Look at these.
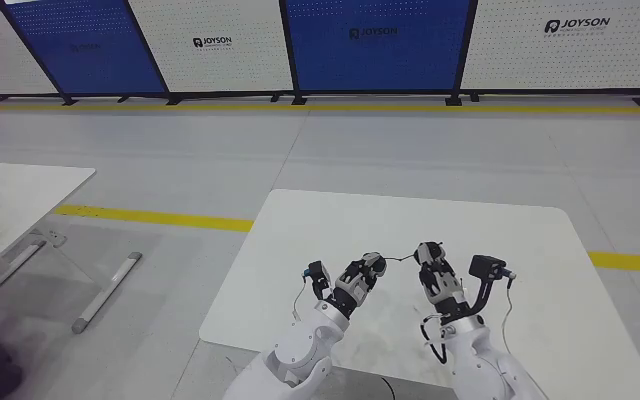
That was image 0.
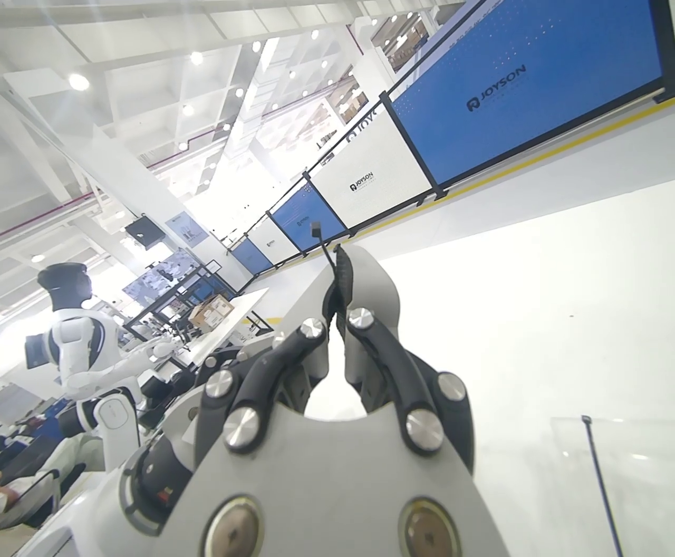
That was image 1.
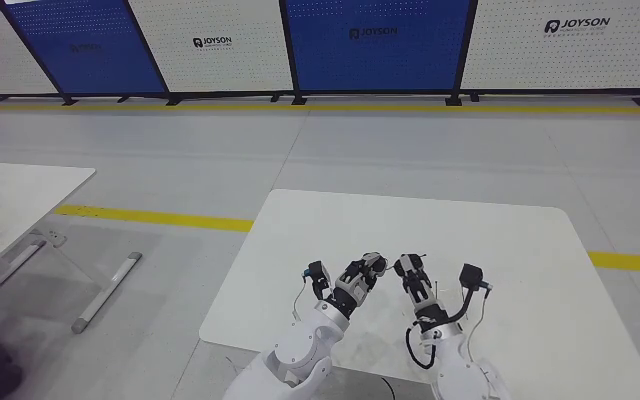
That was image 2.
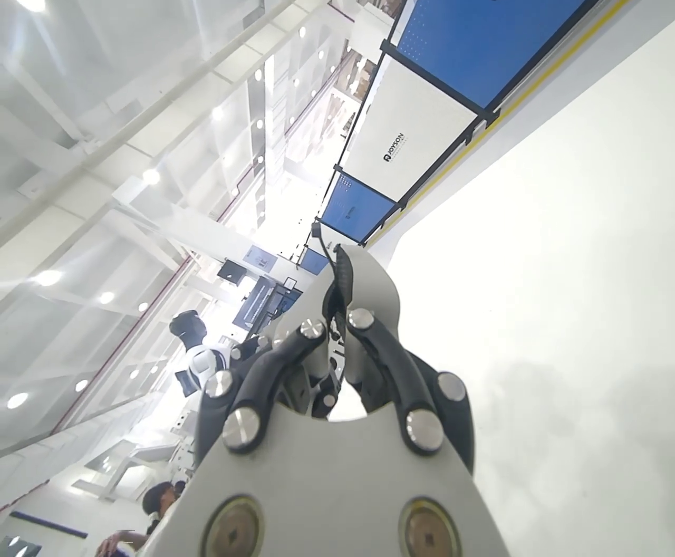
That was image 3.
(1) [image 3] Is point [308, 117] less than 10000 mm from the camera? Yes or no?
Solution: Yes.
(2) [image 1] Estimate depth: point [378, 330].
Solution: That's 90 mm.
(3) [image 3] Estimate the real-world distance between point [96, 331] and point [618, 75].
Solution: approx 8044 mm
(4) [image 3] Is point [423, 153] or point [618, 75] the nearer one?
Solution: point [618, 75]
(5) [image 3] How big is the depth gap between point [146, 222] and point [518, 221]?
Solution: Around 4613 mm, I think.
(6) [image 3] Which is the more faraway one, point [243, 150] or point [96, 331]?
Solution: Point [243, 150], I'd say.
